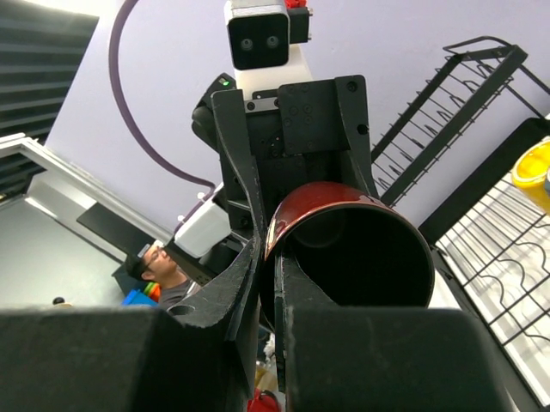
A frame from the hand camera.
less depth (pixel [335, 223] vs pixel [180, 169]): pixel [335, 223]
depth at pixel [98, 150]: 32.5 in
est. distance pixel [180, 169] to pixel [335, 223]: 26.9 in
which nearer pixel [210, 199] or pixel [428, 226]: pixel [210, 199]
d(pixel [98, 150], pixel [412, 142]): 28.4 in
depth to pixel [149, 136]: 31.3 in
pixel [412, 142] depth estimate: 23.6 in
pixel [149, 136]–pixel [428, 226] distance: 25.5 in
